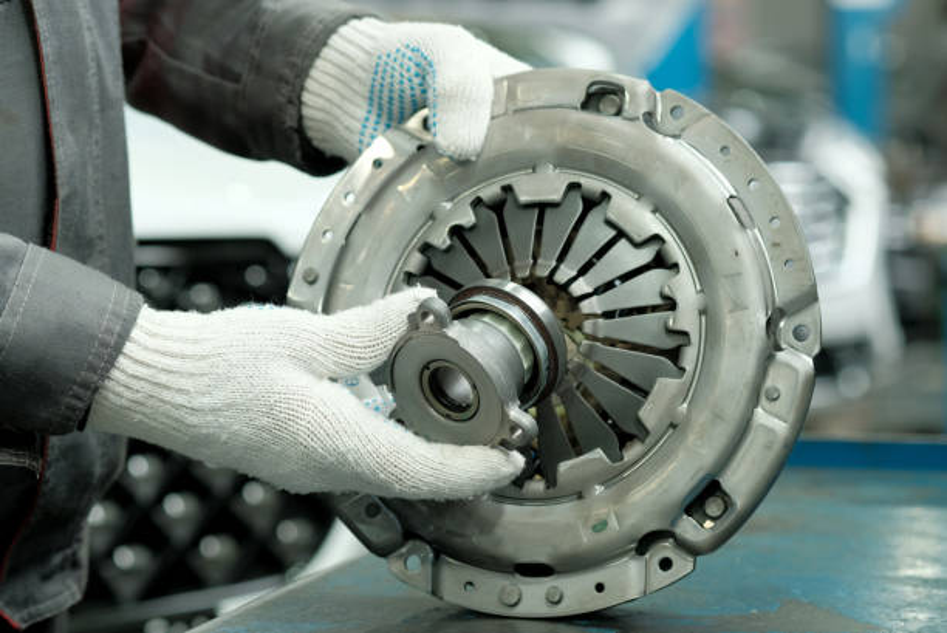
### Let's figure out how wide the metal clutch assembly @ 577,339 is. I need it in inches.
10.1

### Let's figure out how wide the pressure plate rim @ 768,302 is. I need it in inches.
9.9

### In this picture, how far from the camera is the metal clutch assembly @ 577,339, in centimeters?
83.8

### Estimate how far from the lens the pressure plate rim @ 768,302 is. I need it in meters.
0.792

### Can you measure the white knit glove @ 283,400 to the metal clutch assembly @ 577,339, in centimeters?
15.0

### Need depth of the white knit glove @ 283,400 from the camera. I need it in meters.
0.784

